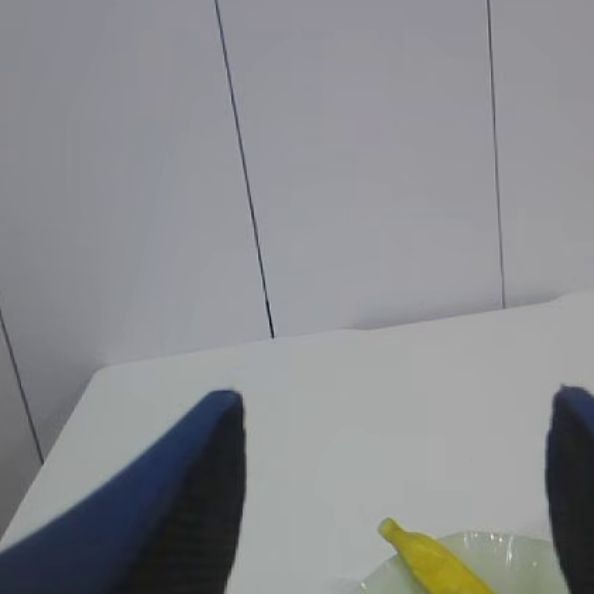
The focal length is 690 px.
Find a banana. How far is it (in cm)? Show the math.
Location: (445, 572)
Opposite edges: (425, 590), (458, 557)
Size in the image = √((458 - 425)² + (590 - 557)²) = 47 px
Real size ≈ 3.5 cm
Distance from the camera = focal length · real size / size in the image = 690 · 3.5 / 47 = 51.4 cm
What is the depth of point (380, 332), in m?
1.121
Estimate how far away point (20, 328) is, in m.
1.077
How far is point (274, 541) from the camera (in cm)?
67.5
